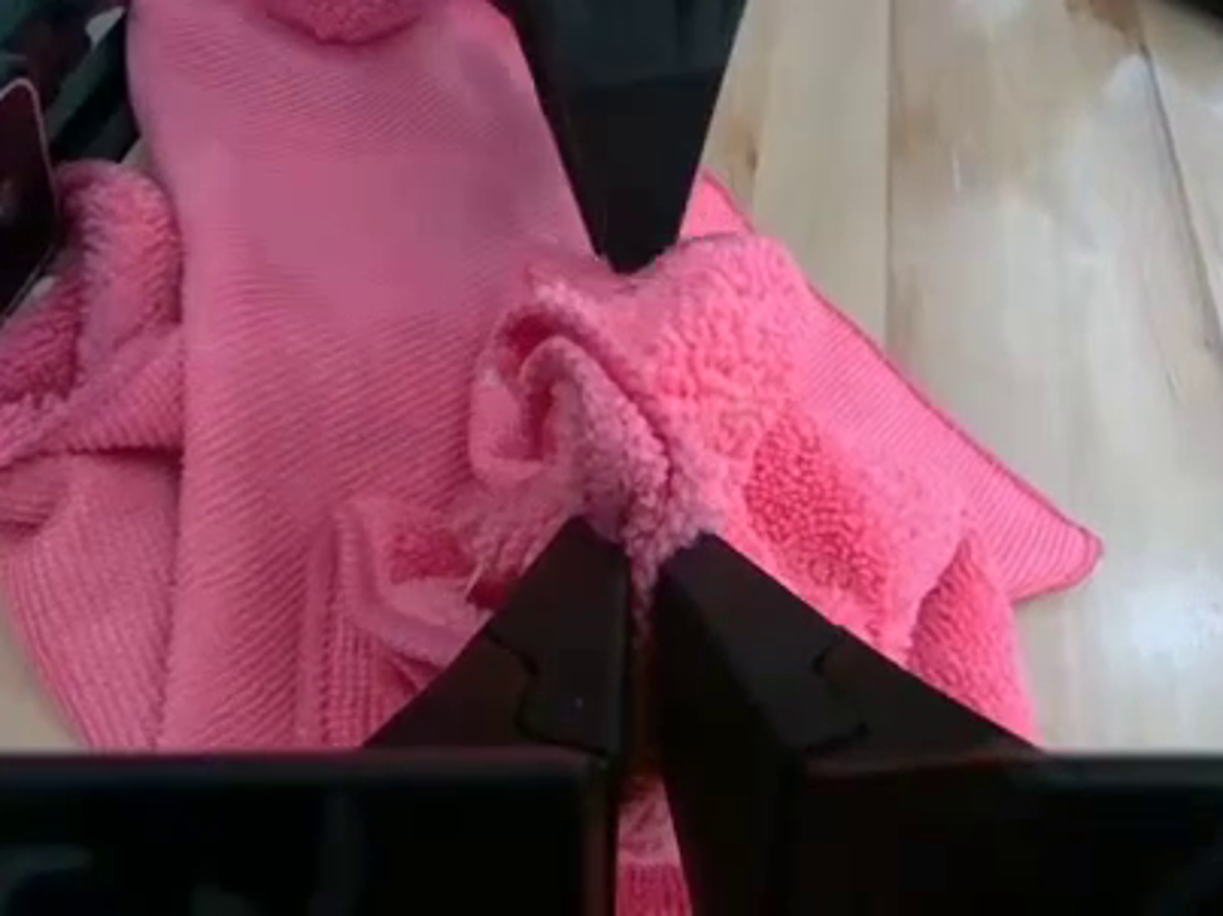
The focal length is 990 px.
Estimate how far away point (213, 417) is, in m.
0.17
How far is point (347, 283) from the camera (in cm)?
20.0
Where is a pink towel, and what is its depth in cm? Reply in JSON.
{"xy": [332, 374], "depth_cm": 18.4}
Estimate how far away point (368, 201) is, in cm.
22.0
